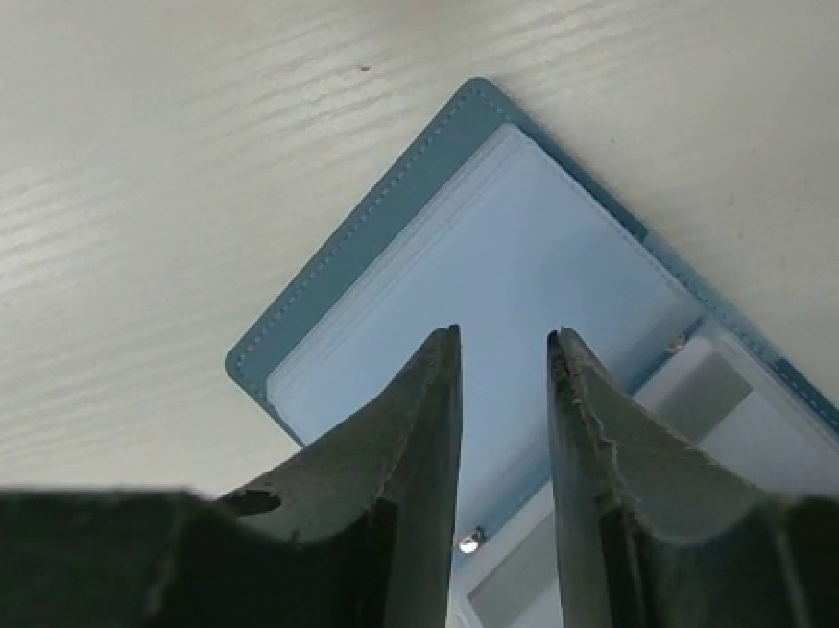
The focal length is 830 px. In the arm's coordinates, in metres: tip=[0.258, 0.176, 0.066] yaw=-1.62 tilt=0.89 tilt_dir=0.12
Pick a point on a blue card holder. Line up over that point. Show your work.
Blue card holder: pixel (488, 242)
Spot straight below the gripper: (552, 315)
Error right in the image ≈ -0.014 m
Error up in the image ≈ 0.018 m
Image right, in the arm's axes = (cos(yaw), sin(yaw)) = (cos(-1.62), sin(-1.62)) = (-0.049, -0.999)
Image up, in the arm's axes = (-sin(yaw), cos(yaw)) = (0.999, -0.049)
Move = error right × image right + error up × image up = -0.014 × (-0.049, -0.999) + 0.018 × (0.999, -0.049) = (0.019, 0.013) m
Goal = tip + move = (0.258, 0.176) + (0.019, 0.013) = (0.277, 0.189) m
Distance to move = √(0.019² + 0.013²) = 0.023 m
Lined up before moving (within 0.02 m)? 0.023 ≥ 0.02, so no
